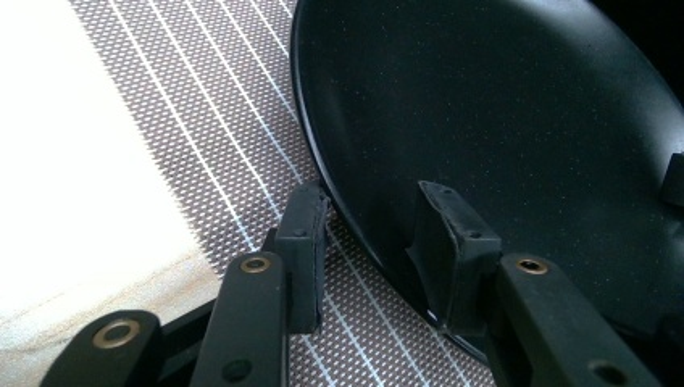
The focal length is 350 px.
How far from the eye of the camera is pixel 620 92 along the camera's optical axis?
7.04 inches

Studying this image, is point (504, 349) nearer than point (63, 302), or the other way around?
point (504, 349)

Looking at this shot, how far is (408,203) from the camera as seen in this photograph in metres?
0.112

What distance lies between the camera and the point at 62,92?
0.356ft

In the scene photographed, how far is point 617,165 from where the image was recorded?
16.7cm

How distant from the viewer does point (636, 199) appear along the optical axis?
160 millimetres

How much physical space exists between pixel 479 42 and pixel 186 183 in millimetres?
142

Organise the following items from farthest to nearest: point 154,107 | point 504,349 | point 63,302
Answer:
point 154,107
point 63,302
point 504,349

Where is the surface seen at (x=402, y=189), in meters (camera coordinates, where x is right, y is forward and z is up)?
(0.020, 0.115, 0.001)

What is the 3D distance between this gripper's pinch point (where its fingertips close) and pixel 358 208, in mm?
16

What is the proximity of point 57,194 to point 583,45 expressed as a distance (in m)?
0.235

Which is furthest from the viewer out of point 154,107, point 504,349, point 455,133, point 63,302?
point 455,133

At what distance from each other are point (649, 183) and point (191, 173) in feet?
0.664

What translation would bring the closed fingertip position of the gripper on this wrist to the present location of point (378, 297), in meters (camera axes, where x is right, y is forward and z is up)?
(0.003, 0.005, -0.028)

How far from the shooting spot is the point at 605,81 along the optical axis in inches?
7.07

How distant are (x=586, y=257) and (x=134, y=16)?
190 mm

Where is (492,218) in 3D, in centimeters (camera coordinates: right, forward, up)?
(5.5, 12.7, -0.9)

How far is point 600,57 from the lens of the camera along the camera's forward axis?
0.181 metres

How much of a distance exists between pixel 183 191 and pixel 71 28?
0.069 metres

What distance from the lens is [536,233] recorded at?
0.131 m

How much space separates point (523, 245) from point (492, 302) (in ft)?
0.222

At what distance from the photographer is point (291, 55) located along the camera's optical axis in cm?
9.5

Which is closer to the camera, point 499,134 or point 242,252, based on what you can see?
point 242,252

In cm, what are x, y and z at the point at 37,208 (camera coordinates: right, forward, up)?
(-8.3, 9.5, -0.4)

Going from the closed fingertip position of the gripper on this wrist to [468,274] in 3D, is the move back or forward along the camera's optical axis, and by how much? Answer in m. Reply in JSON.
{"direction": "back", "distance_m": 0.043}

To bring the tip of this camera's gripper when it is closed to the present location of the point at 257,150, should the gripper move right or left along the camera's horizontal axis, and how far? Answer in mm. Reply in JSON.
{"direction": "left", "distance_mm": 39}

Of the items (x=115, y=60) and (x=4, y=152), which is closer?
(x=4, y=152)
